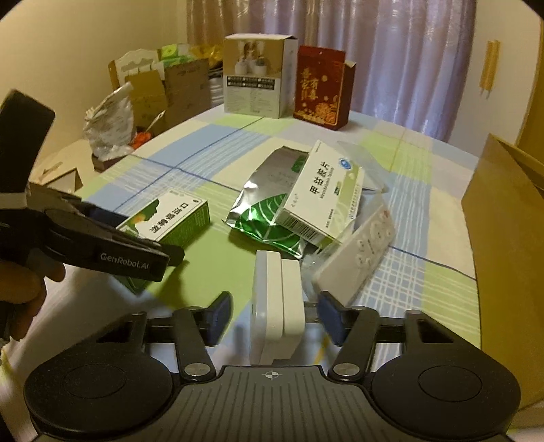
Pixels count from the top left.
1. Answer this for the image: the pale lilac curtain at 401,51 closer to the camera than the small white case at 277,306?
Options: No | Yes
No
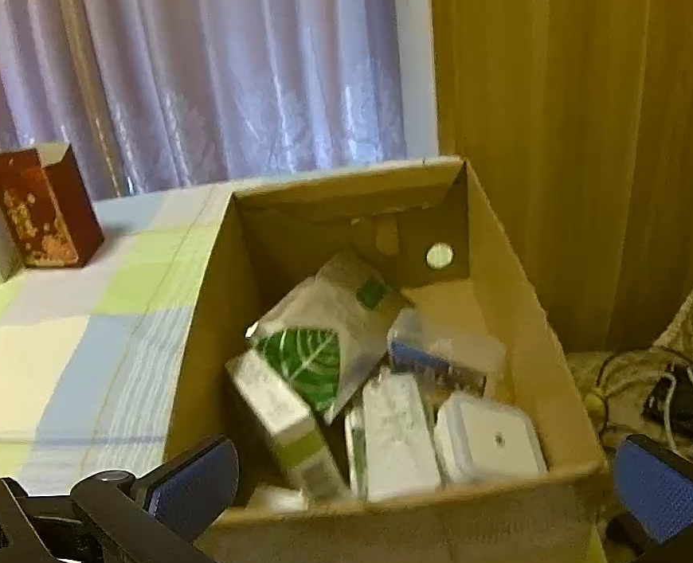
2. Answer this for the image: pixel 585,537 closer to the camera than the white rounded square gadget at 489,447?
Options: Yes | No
Yes
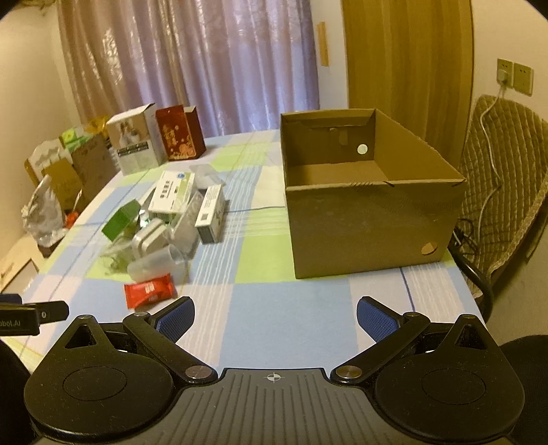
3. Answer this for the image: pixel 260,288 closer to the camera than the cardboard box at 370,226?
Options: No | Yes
No
